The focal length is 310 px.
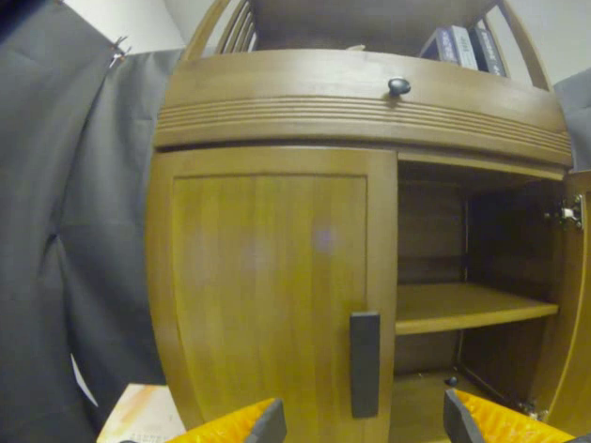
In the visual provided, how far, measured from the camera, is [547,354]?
315mm

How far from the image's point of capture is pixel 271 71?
344 millimetres

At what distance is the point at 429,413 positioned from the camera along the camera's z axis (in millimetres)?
456

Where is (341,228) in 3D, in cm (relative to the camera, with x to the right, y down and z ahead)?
(5.0, 0.9, 32.4)

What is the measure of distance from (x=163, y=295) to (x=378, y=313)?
255 mm

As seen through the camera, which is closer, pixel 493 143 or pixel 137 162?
pixel 493 143

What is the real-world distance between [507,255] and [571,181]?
23.8 centimetres

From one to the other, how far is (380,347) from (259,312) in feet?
0.467

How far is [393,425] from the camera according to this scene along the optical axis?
1.425 feet

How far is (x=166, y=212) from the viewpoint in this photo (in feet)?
1.097

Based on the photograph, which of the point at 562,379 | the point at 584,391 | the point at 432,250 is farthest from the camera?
the point at 432,250

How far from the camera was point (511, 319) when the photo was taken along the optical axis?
0.322 metres

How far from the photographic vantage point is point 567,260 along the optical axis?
301mm

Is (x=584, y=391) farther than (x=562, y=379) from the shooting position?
No

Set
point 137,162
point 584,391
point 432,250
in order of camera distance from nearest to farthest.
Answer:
point 584,391 < point 432,250 < point 137,162

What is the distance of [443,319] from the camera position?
332mm

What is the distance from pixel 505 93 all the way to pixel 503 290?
0.425 meters

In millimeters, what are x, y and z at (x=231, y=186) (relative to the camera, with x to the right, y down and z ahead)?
(-73, -45, 331)

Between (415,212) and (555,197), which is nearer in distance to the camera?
(555,197)

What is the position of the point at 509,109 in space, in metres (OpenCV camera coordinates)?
(0.289, -0.197, 0.320)

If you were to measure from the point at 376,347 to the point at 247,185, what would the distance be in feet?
0.815

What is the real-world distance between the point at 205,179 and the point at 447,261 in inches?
23.71

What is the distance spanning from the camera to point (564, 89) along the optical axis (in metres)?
0.882
